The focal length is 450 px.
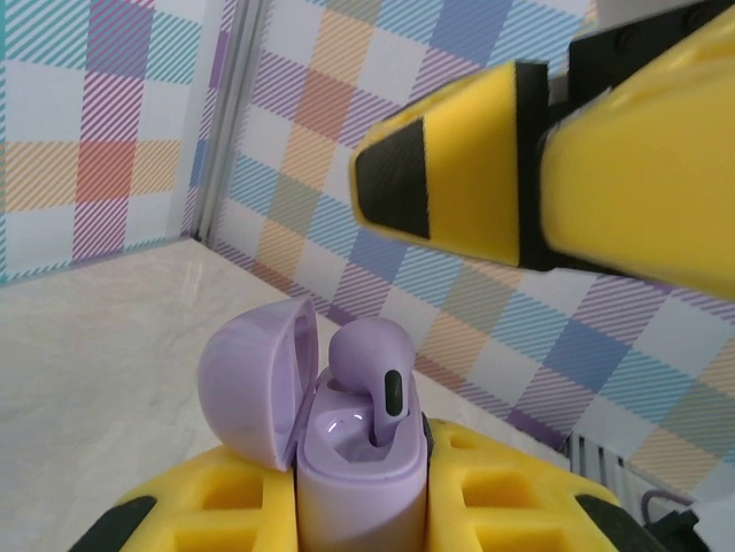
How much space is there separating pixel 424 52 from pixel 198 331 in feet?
1.643

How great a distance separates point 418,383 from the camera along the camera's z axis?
0.665m

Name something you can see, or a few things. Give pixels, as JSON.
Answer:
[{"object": "open case", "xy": [356, 460]}]

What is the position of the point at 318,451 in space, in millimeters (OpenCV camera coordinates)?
(-6, 26, 69)

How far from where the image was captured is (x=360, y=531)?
0.212 feet

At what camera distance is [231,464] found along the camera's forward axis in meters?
0.073

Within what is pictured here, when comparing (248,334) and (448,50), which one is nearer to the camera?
(248,334)

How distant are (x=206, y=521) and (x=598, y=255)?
0.209ft

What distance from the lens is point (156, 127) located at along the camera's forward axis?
0.680 meters

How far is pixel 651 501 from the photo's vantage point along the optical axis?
2.002ft

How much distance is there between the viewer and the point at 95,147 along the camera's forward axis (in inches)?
23.83

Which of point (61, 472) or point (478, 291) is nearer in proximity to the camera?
point (61, 472)

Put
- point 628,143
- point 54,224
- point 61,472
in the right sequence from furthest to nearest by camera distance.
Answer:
point 54,224, point 61,472, point 628,143

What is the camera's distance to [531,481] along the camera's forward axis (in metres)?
0.068

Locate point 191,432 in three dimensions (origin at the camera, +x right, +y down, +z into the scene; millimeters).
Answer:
(-171, 157, 453)

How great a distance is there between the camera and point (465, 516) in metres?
0.060

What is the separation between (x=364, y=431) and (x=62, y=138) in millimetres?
643

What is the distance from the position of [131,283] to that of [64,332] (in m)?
0.136
